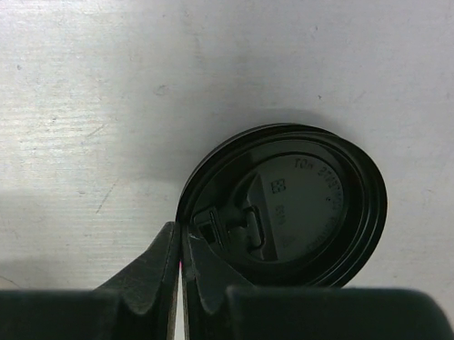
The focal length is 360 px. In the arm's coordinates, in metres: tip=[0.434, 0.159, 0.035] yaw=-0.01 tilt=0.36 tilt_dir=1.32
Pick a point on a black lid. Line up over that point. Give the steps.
Black lid: pixel (307, 209)
Going straight down, the gripper lands at: (175, 195)
Offset right in the image ≈ 0.062 m
Offset up in the image ≈ -0.003 m
Image right, in the arm's axes = (cos(yaw), sin(yaw)) = (cos(-0.01), sin(-0.01)) = (1.000, -0.010)
Image up, in the arm's axes = (-sin(yaw), cos(yaw)) = (0.010, 1.000)
Move = offset right * image right + offset up * image up = 0.062 * (1.000, -0.010) + (-0.003) * (0.010, 1.000) = (0.062, -0.004) m
Target = tip + move = (0.434, 0.159) + (0.062, -0.004) = (0.496, 0.155) m
Distance to move = sqrt(0.062^2 + (-0.004)^2) = 0.062 m
Lined up before the move (within 0.02 m)? 0.062 >= 0.02, so no
